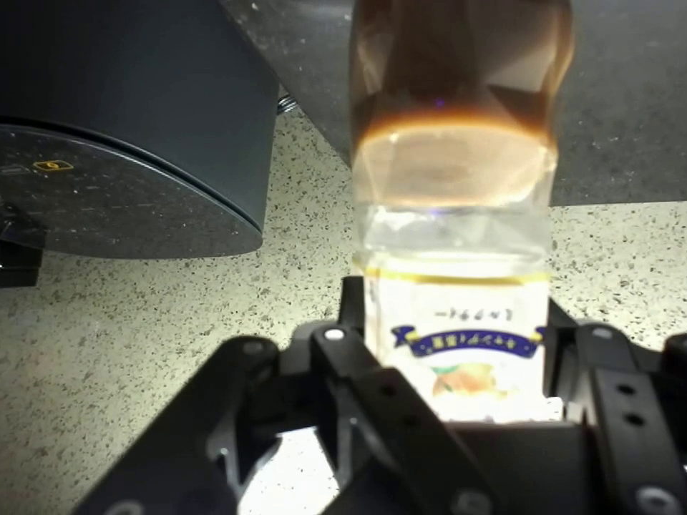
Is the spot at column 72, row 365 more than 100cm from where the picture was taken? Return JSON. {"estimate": false}
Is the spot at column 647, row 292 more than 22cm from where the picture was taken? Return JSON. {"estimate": true}
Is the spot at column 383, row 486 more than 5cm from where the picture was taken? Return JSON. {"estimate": true}
